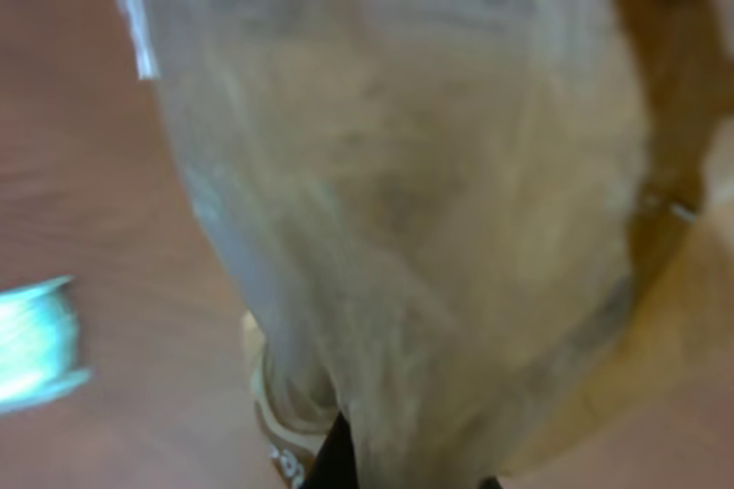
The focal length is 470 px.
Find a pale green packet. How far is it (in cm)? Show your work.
Position in the image: (23, 371)
Edge pixels: (6, 292), (28, 404)
Apparent size = sqrt((28 - 6)^2 + (404 - 292)^2) = 114 px
Real size ≈ 8.3 cm
Depth = focal length * real size / apparent size = 470 * 8.3 / 114 = 34.2 cm
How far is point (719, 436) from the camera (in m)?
0.418
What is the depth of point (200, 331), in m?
0.354
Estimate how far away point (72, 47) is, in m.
0.394
